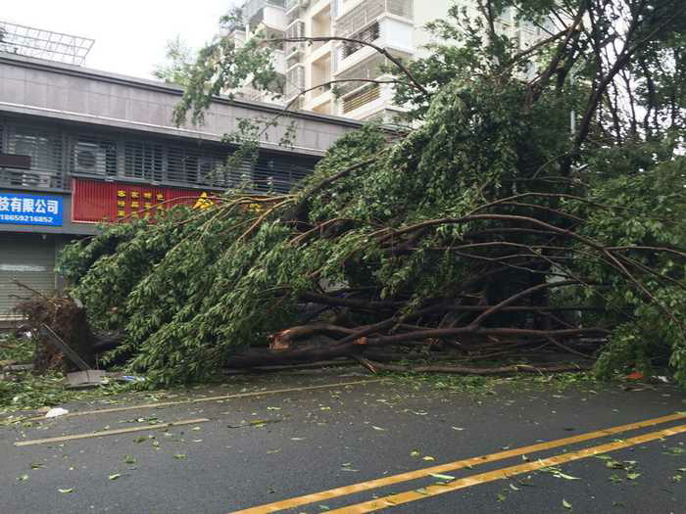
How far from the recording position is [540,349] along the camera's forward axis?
1036 cm

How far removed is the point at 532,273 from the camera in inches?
441

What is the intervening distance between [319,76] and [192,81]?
94.0 ft

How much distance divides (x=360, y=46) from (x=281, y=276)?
25432 mm

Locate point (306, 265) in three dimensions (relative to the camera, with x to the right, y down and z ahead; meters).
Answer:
(-0.50, 0.12, 8.10)

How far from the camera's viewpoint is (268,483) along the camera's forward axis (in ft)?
12.5

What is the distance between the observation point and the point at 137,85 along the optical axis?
16.1 m

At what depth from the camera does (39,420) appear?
5855mm

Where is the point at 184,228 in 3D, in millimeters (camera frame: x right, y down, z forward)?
(-2522, -453, 9500)

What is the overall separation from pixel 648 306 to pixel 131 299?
22.7ft

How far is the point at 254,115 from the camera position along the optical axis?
1812 centimetres

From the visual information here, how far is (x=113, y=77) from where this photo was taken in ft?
51.6

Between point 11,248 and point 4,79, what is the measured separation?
405 centimetres

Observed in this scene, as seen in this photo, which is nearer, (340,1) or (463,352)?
(463,352)

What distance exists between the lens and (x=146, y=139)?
1639 centimetres

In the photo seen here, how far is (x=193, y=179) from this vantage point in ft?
56.7

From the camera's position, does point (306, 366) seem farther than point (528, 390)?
Yes

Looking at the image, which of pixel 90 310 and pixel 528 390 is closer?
pixel 528 390

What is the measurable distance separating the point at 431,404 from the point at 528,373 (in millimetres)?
2860

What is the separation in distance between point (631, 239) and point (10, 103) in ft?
45.5

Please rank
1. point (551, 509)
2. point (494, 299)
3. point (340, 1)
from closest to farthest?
point (551, 509), point (494, 299), point (340, 1)

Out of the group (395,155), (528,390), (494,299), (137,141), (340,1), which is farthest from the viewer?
(340,1)

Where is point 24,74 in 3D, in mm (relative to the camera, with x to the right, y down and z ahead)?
(-7774, -4442, 14531)
